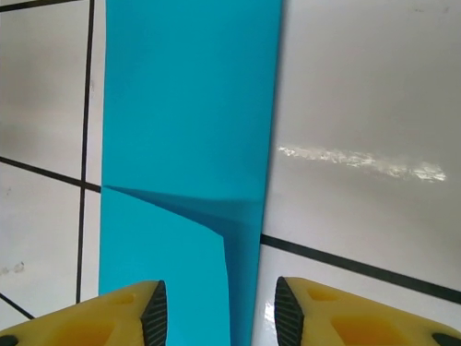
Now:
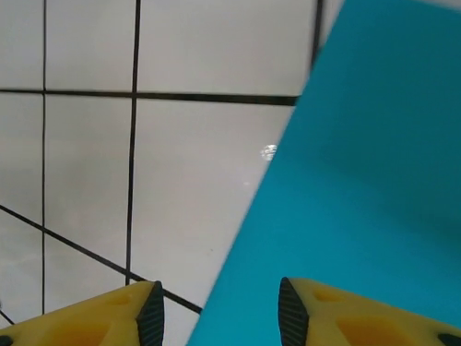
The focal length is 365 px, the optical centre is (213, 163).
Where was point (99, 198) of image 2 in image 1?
out of view
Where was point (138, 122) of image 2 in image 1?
[1, 31]
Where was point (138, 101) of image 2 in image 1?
[0, 13]
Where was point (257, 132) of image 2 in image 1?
[66, 22]
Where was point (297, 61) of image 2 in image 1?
out of view
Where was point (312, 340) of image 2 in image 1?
on the gripper
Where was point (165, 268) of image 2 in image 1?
[18, 144]
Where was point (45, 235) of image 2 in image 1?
out of view
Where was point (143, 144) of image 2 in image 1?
[3, 48]
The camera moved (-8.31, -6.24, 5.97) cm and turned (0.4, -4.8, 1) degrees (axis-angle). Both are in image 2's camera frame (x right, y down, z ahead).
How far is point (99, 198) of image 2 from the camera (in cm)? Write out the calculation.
In image 1: out of view, so can't triangulate
Depth by eye ≈ 22.1 cm
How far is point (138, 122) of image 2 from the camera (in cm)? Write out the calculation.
In image 1: (1, 31)
Lens distortion: small
Corrected for the turn = (1, 31) rotated by (-0.4, 4.8, -1) degrees = (38, 43)
Disparity in x = 38 − 138 = -100 px
Pixels from centre = 38 − 213 = -175 px
Depth = (focal length × move right − pixels from centre × move ahead) ÷ disparity = (365 × (-8.31) − (-175) × 5.97) ÷ (-100) = (-3033.15 − (-1044.75)) ÷ (-100) = -1988.4 ÷ (-100) = 19.9 cm
